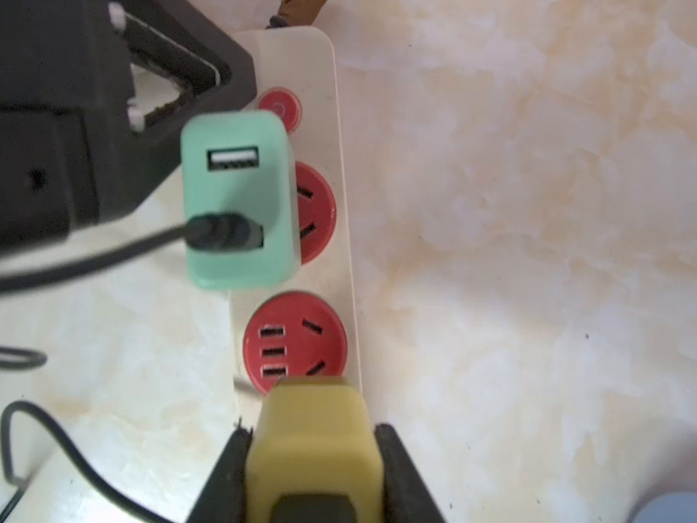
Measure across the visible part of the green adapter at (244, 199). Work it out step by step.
Physical size ~ 2.7 cm
Edges: (184, 203), (296, 196)
Size in the image = sqrt((296 - 184)**2 + (203 - 196)**2) = 112 px
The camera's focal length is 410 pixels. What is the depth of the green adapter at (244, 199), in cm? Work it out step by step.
Distance from the camera = focal length * physical size / size in the image = 410 * 2.7 / 112 = 9.9 cm
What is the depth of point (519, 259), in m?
0.177
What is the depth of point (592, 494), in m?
0.168
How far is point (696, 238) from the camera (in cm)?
17.7
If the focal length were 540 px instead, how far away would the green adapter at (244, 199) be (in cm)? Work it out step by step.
Distance from the camera = focal length * physical size / size in the image = 540 * 2.7 / 112 = 13.0 cm
